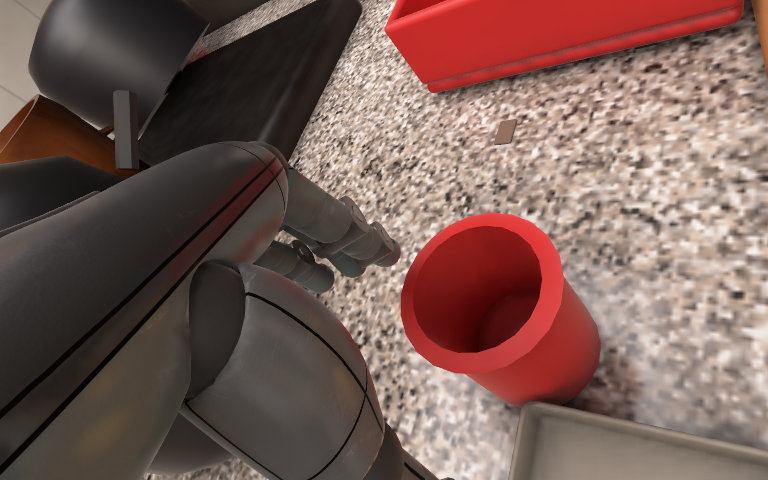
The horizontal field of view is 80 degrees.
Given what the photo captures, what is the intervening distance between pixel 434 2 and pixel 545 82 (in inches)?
6.03

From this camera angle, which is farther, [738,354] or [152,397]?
[738,354]

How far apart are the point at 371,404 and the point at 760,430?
0.695ft

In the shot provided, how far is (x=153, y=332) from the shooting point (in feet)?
0.230

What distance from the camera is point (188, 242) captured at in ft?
0.281

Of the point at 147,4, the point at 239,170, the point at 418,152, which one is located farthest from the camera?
the point at 147,4

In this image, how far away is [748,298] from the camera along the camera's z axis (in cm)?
23.7

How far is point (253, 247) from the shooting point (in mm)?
109

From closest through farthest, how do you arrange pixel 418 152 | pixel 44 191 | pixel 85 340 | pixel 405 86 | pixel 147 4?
pixel 85 340 < pixel 44 191 < pixel 418 152 < pixel 405 86 < pixel 147 4

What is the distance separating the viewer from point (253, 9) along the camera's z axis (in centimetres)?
108.1

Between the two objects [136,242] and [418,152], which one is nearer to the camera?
[136,242]

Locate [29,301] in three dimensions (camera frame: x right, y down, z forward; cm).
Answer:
(-4.7, 0.8, 6.0)

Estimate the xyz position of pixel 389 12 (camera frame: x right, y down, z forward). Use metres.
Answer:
(0.008, -0.324, 0.647)

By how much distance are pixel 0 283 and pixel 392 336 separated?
1.026 feet

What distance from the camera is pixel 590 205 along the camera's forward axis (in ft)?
1.036

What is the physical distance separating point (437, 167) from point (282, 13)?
691 millimetres

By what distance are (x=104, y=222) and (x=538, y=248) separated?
183 millimetres

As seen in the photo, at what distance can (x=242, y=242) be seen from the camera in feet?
0.336

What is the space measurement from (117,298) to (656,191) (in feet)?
1.032

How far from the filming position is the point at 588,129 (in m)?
0.348

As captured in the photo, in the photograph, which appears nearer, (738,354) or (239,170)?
(239,170)

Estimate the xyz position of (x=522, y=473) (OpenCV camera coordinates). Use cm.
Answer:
(7.4, 12.5, 24.3)

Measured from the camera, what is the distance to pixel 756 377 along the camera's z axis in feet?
0.721
